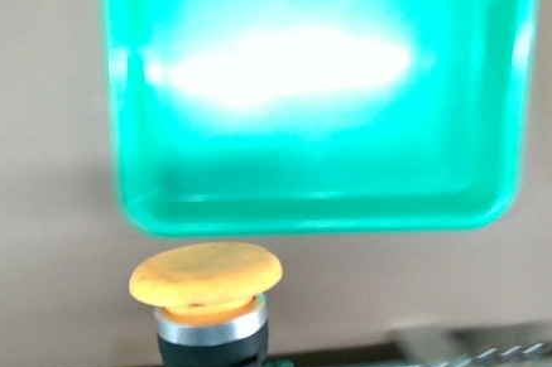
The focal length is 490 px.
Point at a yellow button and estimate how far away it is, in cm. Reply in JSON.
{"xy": [206, 283], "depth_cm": 12.4}
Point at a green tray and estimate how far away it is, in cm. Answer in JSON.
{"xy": [313, 80], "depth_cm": 31.5}
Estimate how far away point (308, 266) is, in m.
0.344
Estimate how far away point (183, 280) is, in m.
0.125
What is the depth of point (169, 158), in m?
0.323
